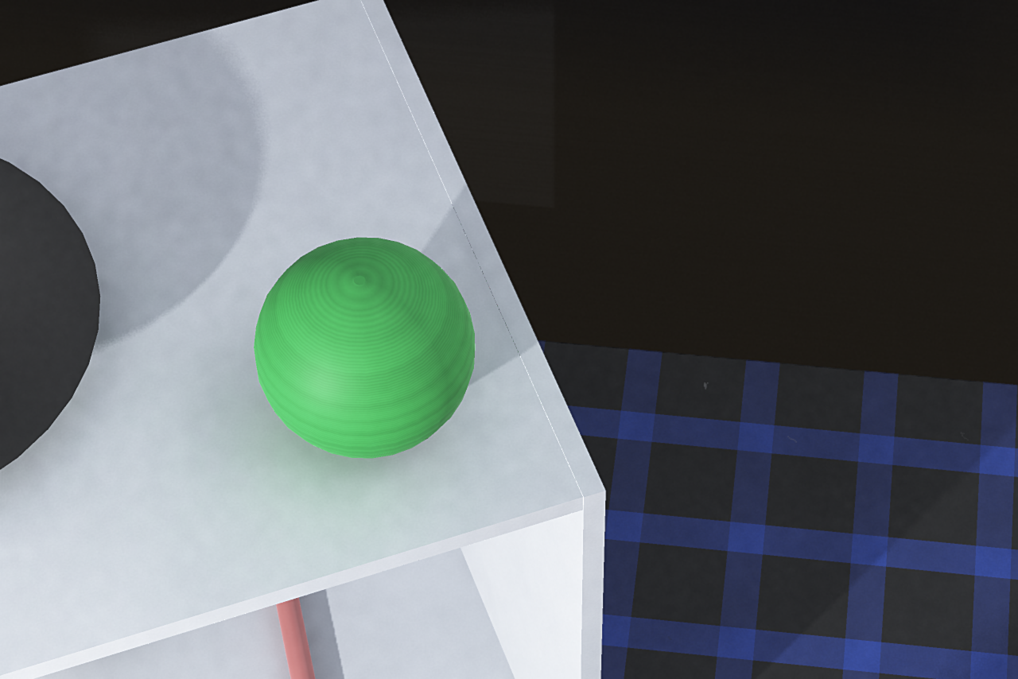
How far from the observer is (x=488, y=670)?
1186 mm

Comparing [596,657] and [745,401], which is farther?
[745,401]

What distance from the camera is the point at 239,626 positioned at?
1.198 meters

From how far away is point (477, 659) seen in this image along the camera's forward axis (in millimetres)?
1189

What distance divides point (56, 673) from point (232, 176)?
0.238m

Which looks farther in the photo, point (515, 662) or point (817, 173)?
point (817, 173)

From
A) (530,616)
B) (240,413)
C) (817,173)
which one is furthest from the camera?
(817,173)

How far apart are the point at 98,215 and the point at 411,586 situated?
236 millimetres

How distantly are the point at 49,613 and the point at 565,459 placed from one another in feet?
0.535

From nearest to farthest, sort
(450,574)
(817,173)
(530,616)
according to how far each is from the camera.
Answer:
(530,616), (450,574), (817,173)

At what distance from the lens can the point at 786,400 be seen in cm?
126.6

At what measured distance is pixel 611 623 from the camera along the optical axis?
120.6 cm

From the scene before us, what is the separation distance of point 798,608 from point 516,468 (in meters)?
0.261

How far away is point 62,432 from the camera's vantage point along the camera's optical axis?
98.9 cm

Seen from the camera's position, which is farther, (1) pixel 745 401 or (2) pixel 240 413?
(1) pixel 745 401

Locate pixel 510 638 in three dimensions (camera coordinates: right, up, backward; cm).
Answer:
(0.0, -10.9, -116.9)

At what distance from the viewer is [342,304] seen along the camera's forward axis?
935 mm

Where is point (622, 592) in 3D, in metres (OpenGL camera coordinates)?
(0.043, -0.096, -1.214)

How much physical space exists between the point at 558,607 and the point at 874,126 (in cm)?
33.7

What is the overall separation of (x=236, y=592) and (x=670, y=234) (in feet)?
1.565

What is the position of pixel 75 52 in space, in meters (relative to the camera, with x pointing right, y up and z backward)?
(-0.182, 0.120, -1.340)

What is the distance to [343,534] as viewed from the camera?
3.167 ft

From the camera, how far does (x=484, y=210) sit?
1391mm
